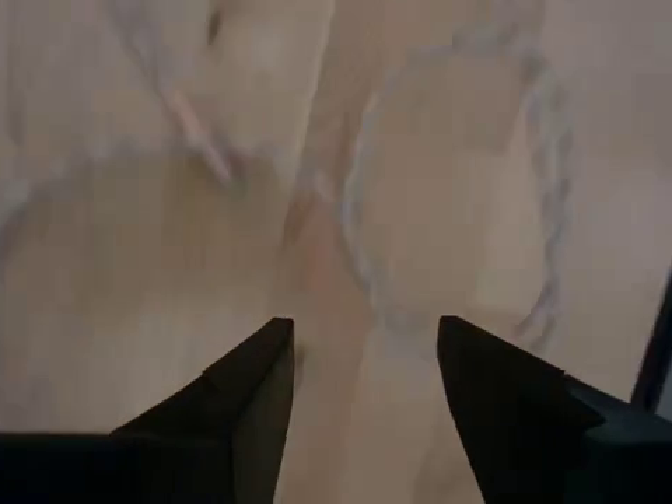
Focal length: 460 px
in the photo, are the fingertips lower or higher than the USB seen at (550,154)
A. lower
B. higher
A
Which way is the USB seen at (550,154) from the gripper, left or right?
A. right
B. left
A
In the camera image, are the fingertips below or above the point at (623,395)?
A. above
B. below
A
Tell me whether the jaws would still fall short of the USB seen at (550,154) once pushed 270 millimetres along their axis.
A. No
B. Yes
A
